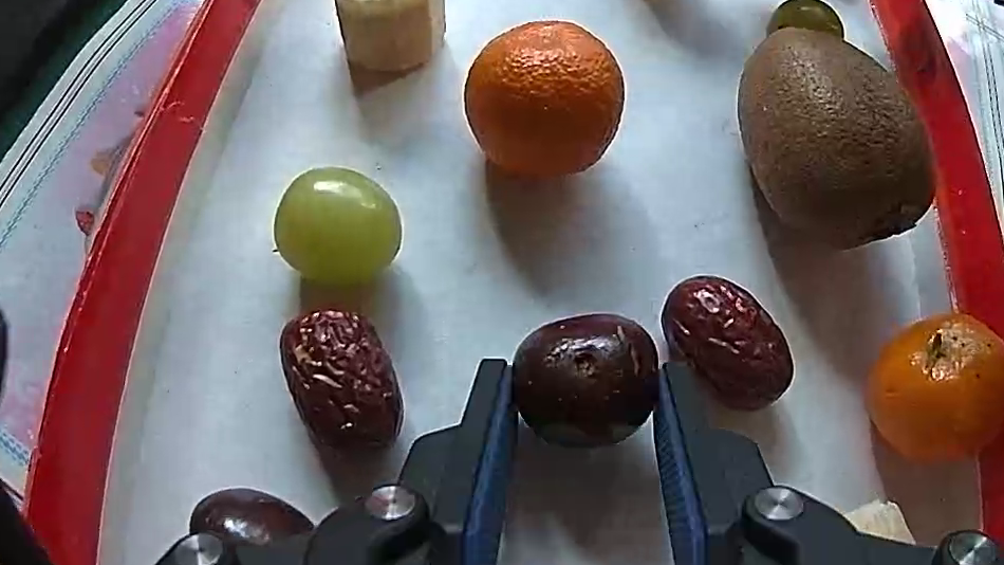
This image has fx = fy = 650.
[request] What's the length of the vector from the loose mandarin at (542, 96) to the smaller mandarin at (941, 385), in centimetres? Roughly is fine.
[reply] 11
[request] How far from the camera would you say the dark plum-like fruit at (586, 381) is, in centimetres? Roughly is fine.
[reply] 11
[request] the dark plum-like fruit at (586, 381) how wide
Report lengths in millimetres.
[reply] 26
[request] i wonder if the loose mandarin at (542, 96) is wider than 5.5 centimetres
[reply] No.
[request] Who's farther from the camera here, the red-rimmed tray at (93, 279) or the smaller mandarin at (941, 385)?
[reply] smaller mandarin
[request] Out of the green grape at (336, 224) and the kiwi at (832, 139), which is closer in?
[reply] green grape
